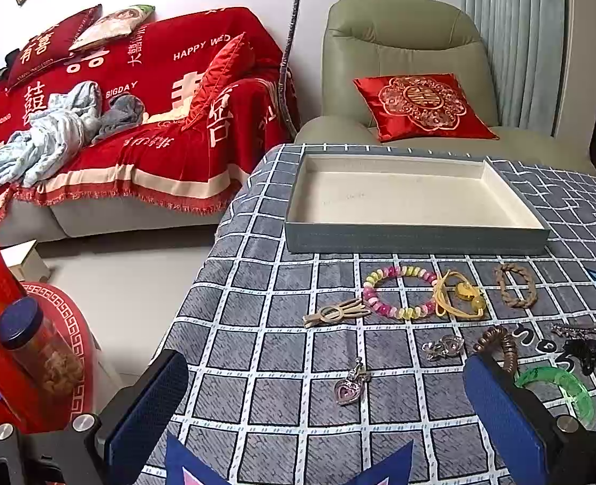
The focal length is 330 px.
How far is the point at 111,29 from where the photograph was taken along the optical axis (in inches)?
48.60

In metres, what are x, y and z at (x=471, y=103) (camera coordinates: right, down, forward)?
(0.719, -0.604, 1.174)

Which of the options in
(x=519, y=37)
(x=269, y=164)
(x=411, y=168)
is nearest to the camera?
(x=411, y=168)

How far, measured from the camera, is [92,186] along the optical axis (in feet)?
3.376

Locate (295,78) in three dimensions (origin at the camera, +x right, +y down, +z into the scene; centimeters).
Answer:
(-2.7, -89.6, 165.1)

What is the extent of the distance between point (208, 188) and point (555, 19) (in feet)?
4.862

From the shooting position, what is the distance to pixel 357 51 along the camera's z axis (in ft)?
3.879

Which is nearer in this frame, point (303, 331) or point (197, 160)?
point (303, 331)

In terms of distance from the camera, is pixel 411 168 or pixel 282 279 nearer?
pixel 282 279

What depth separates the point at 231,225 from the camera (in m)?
0.381

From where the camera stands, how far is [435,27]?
1.131 metres

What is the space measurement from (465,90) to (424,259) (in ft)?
4.027

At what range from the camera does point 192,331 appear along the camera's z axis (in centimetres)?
25.0

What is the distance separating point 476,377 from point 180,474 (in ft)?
0.580

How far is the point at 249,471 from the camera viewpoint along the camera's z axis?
0.523 feet

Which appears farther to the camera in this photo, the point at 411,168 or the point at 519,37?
the point at 519,37

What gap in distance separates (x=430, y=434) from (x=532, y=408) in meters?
0.131

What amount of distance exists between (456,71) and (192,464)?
4.960ft

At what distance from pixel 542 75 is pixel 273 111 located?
3.546ft

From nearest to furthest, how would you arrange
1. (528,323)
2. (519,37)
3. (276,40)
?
(528,323) → (519,37) → (276,40)

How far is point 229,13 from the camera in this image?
131.6 centimetres

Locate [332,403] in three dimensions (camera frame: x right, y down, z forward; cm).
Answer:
(2.1, 10.5, 19.7)

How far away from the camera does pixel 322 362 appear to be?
226mm
